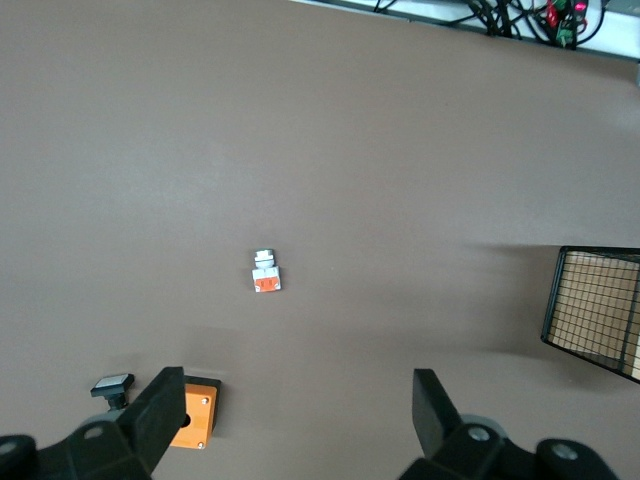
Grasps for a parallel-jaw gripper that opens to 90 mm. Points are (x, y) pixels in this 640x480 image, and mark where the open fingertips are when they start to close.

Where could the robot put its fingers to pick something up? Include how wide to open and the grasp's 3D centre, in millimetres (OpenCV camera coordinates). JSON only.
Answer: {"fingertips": [[248, 272], [284, 266]], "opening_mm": 57, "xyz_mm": [-87, 39, 593]}

